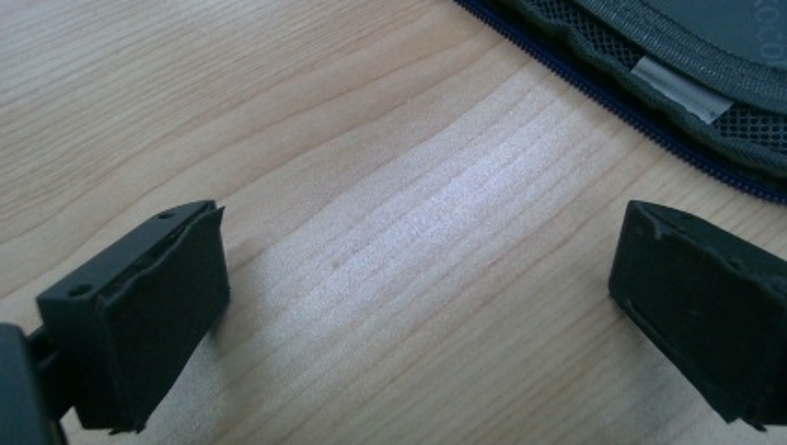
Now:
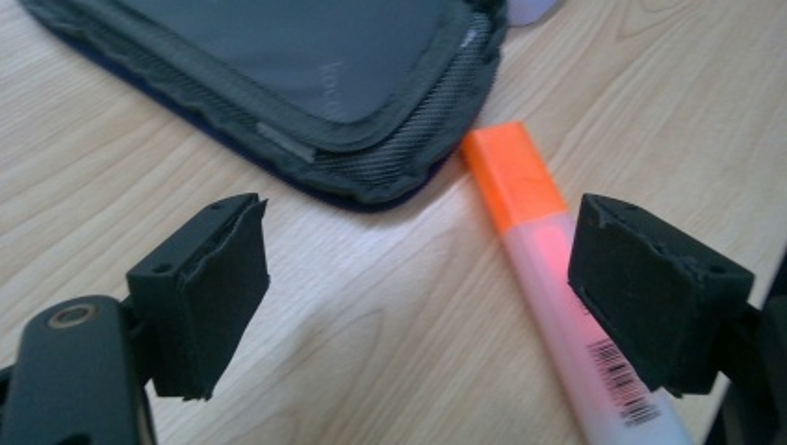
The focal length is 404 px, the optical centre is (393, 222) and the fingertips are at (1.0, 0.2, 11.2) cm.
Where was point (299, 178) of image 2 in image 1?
[707, 141]
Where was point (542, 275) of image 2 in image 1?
out of view
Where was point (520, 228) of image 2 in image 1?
out of view
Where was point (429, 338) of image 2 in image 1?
out of view
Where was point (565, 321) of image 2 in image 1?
out of view
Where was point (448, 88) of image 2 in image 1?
out of view
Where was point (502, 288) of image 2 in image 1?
out of view
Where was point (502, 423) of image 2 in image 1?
out of view
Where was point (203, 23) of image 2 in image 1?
out of view
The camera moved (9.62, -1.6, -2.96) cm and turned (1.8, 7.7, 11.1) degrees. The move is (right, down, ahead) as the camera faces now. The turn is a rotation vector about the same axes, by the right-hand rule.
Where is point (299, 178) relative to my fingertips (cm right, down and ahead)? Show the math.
Match in image 1: (707, 141)
Lens distortion: small
Without the rotation = (707, 141) rotated by (-1.8, -7.7, -11.1) degrees = (608, 112)
Shift in x = 608 - 299 = 309 px
Pixels from centre = 608 - 393 = 215 px
Depth = (focal length × move right - pixels from centre × move ahead) / shift = (404 × 9.62 - 215 × (-2.96)) / 309 = (3886.48 - (-636.4)) / 309 = 4522.88 / 309 = 14.6 cm
Right of the camera = (x - centre x) × depth / focal length = (299 - 393) × 14.6 / 404 = -3.4 cm
Down from the camera = (y - centre y) × depth / focal length = (178 - 222) × 14.6 / 404 = -1.6 cm
From the fingertips = (right, down, depth) - fingertips = (-3.4, -1.6, 14.6) - (1.0, 0.2, 11.2) = (-4.4, -1.8, 3.4) cm
Between the fingers? no
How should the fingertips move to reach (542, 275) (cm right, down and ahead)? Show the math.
Match in image 1: out of view, so can't triangulate
Estimated depth ≈ 12.8 cm
Right of the camera = (x - centre x) × depth / focal length = (542 - 393) × 12.8 / 404 = 4.7 cm
Down from the camera = (y - centre y) × depth / focal length = (275 - 222) × 12.8 / 404 = 1.7 cm
From the fingertips = (right, down, depth) - fingertips = (4.7, 1.7, 12.8) - (1.0, 0.2, 11.2) = (3.7, 1.5, 1.6) cm
Between the fingers? no
